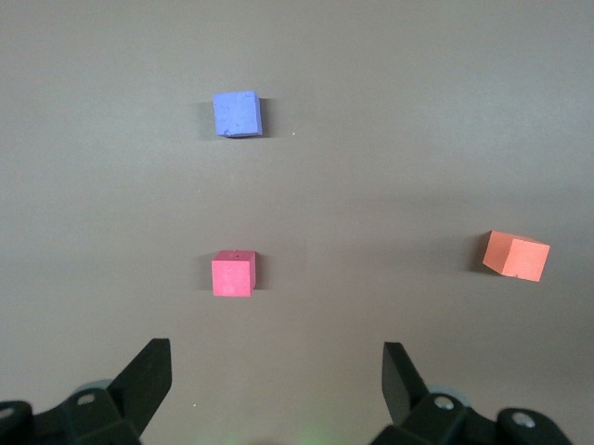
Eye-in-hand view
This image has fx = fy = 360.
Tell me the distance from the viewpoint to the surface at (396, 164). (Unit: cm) 58.7 centimetres
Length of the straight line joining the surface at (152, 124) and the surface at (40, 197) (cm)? 23.4 centimetres
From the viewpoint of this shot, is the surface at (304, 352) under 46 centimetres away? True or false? false
